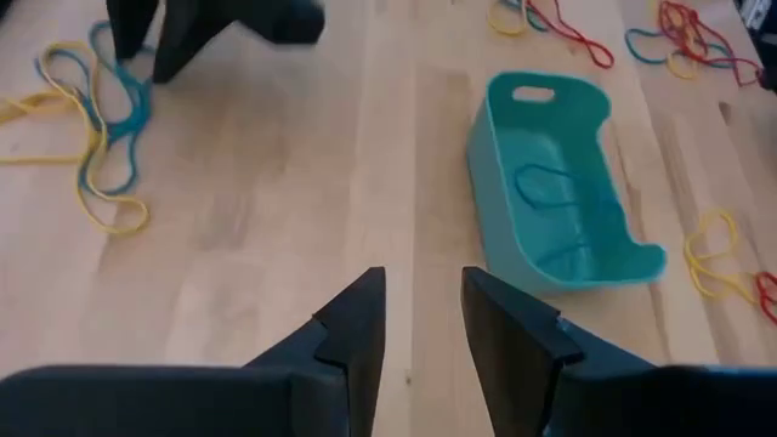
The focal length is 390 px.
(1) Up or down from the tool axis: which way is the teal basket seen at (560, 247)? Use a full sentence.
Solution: To aim directly at the teal basket seen at (560, 247), the end effector must shift, in its own frame, down.
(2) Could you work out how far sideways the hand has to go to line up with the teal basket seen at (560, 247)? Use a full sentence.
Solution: The horizontal offset in the image from the tool tip to the teal basket seen at (560, 247) is 11.5 cm to the right.
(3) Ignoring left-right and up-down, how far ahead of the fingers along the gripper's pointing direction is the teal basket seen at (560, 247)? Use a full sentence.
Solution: Moving straight along its axis, the tool tip reaches the level of the teal basket seen at (560, 247) after 17.4 cm.
